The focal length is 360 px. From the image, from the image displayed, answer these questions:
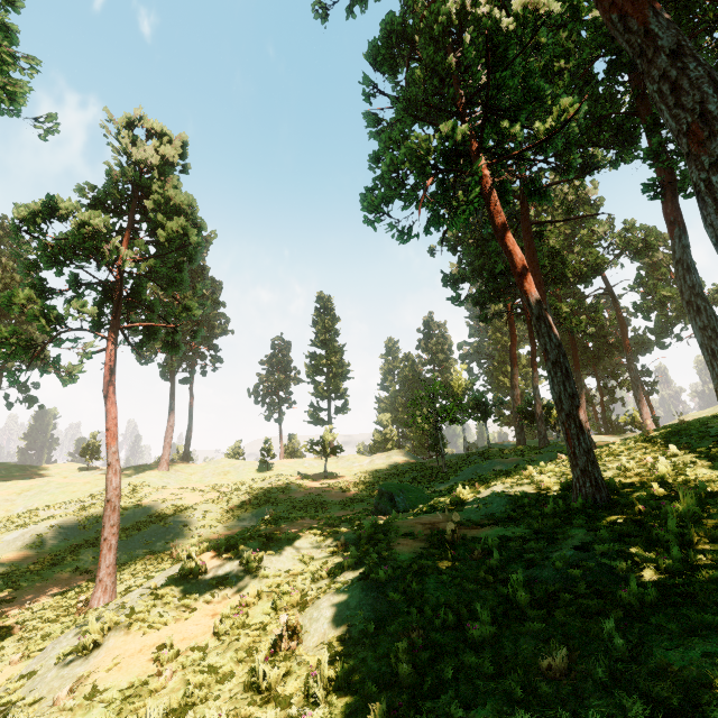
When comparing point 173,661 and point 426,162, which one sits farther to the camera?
point 426,162

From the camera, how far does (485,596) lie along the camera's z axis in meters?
6.54

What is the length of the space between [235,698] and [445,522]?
6.91 metres

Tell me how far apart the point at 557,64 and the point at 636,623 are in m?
24.3

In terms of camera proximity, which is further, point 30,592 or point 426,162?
point 30,592

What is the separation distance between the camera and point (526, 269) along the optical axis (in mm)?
10844

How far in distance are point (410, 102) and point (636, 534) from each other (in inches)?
564

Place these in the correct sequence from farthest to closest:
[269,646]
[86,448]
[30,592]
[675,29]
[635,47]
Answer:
[86,448]
[30,592]
[635,47]
[675,29]
[269,646]

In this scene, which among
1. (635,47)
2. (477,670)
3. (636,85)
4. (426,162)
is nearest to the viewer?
(477,670)

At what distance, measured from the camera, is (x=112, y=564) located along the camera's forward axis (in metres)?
14.0

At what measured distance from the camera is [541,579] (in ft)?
21.1

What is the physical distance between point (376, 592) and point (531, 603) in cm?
295

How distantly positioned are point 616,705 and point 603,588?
89.0 inches

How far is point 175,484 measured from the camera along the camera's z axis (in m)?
35.2

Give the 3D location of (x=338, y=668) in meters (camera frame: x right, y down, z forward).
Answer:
(-0.30, 4.50, 5.22)

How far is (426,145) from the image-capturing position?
11633mm

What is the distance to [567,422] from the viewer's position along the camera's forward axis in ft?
31.2

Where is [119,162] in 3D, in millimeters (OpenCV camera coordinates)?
(-12353, -10155, 18516)

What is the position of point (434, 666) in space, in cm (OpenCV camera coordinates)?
(106, 430, 502)

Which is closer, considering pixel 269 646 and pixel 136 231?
pixel 269 646

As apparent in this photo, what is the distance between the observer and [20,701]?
664cm

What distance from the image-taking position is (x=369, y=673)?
5.24 meters

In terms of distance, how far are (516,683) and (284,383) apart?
55651mm
